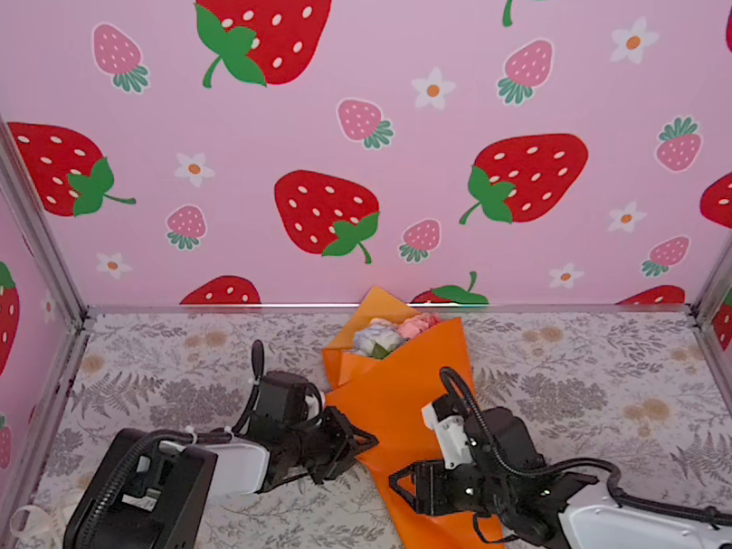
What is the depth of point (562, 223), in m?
1.139
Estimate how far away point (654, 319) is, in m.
1.236
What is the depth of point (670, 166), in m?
1.058
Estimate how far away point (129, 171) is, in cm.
106.0
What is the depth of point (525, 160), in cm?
105.7
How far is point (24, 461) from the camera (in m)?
1.087
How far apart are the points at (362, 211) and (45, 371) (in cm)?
63.9
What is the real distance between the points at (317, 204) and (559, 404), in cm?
52.5
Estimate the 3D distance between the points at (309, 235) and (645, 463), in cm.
66.7
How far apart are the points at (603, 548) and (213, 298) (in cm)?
88.1
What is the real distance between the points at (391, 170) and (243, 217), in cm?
26.3
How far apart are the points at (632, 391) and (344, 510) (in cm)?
53.9
